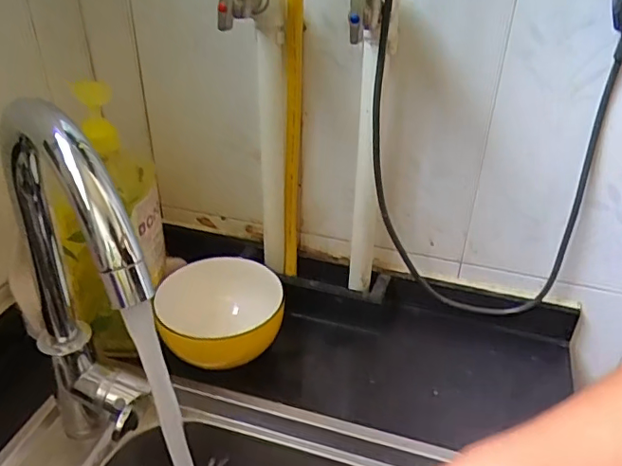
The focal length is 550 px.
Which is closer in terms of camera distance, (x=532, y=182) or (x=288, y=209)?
(x=532, y=182)

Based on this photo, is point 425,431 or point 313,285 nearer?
point 425,431

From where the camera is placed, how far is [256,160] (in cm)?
63.3

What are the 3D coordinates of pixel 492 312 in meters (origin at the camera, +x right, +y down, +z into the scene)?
(0.209, 0.091, 0.631)

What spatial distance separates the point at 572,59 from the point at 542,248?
0.206m

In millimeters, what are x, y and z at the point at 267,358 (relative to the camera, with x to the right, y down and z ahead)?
(-47, 138, 600)

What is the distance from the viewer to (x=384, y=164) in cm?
58.0

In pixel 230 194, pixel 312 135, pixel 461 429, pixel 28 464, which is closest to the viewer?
pixel 28 464

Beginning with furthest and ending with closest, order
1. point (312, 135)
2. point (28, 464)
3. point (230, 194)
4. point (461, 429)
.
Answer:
point (230, 194) → point (312, 135) → point (461, 429) → point (28, 464)

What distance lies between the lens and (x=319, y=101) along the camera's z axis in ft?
1.904

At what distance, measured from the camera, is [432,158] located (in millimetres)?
582

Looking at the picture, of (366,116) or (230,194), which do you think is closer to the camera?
(366,116)

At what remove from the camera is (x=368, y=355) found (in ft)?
2.037

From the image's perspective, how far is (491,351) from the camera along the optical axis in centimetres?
61.6

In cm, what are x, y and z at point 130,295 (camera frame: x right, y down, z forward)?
(-9.0, 3.1, 27.3)

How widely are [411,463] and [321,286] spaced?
0.220m

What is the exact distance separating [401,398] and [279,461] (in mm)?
145

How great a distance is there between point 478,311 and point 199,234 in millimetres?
370

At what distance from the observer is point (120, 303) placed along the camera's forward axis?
0.889ft

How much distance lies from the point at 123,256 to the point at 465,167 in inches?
16.23

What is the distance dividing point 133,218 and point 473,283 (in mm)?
391

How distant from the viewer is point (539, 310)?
2.012 feet

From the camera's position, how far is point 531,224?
0.582 meters
